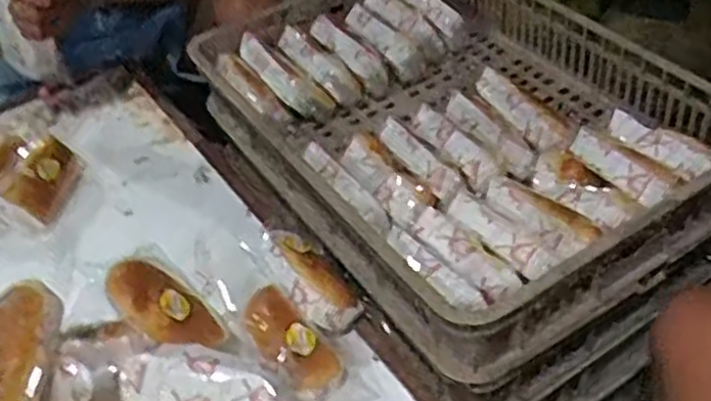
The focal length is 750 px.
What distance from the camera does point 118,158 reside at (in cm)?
112.2

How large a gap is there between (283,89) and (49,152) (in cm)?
32.8

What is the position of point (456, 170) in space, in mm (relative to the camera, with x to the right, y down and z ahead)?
(108, -32, 788)

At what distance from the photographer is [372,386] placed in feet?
2.46

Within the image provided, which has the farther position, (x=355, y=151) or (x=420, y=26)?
(x=420, y=26)

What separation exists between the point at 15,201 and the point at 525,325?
0.67 metres

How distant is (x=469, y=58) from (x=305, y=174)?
0.38 m

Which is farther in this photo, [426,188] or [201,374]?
[426,188]

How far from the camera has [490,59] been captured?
3.468ft

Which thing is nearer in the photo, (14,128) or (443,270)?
(443,270)

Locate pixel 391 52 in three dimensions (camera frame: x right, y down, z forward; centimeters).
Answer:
(5.0, -19.8, 102.0)

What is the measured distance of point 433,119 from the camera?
87.6 cm

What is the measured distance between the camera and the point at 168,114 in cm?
122.4

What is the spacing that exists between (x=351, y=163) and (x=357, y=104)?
7.15 inches

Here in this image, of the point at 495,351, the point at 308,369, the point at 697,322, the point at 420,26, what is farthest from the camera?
the point at 420,26

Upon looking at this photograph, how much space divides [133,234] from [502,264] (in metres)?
0.54

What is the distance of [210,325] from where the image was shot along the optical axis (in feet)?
2.54

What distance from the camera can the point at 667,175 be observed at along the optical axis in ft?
2.40

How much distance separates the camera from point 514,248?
0.69 m

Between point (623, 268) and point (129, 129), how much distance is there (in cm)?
79.1

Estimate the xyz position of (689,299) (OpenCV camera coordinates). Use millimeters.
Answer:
(264, 78, 563)

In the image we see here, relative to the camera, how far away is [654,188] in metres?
0.71

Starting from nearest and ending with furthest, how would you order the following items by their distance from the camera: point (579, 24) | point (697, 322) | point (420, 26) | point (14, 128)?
point (697, 322), point (579, 24), point (420, 26), point (14, 128)
